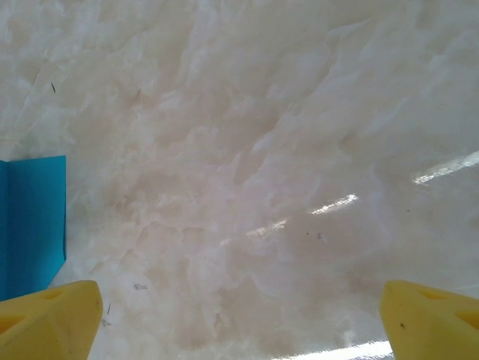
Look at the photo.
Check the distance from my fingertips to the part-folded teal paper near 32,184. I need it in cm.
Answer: 28.7
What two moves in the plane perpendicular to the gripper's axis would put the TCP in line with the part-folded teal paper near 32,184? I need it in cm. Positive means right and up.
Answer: (-20.6, -5.4)
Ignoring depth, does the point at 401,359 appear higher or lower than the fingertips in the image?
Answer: lower
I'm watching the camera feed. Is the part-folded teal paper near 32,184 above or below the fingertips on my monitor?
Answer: above
